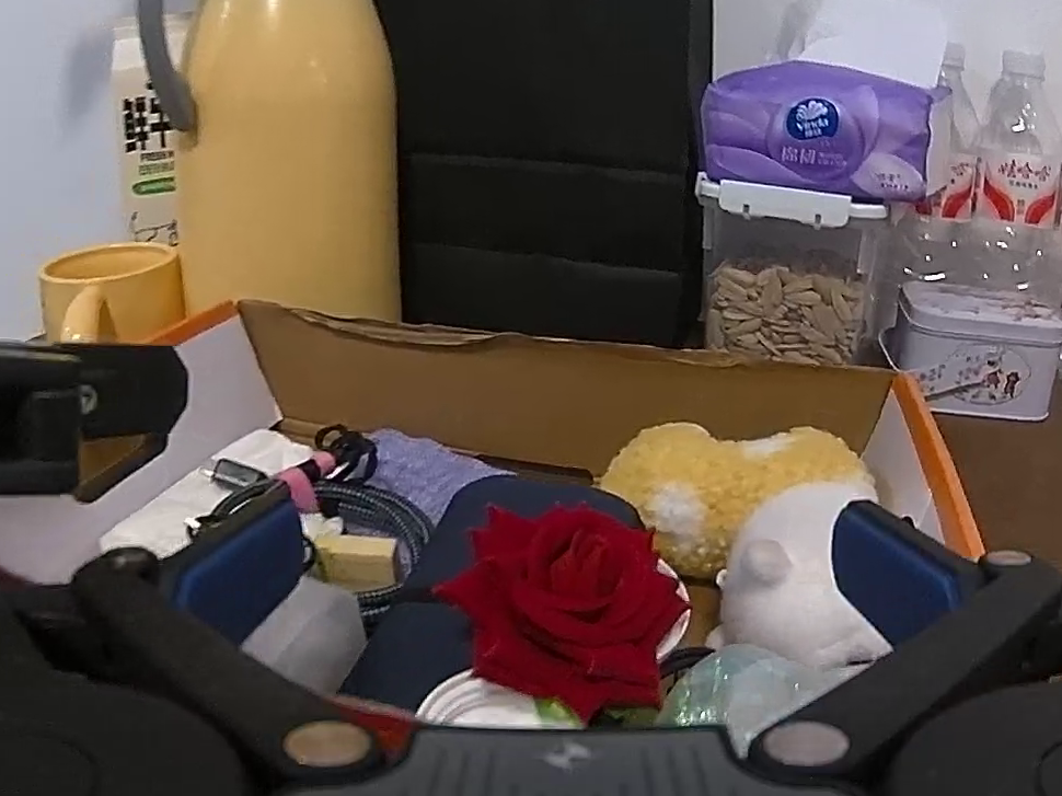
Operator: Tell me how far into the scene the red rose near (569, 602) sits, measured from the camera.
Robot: 17.5 centimetres.
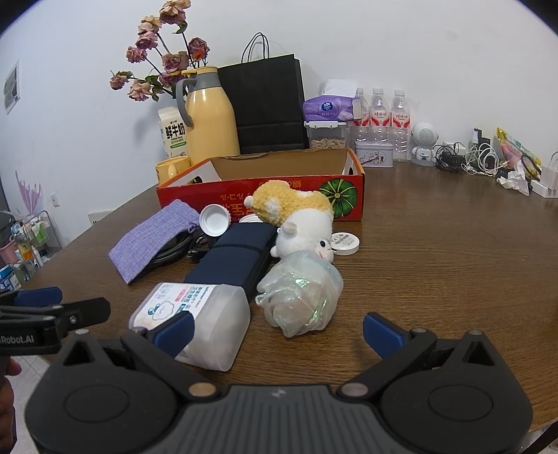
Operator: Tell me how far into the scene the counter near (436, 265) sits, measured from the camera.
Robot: 25.7 centimetres.
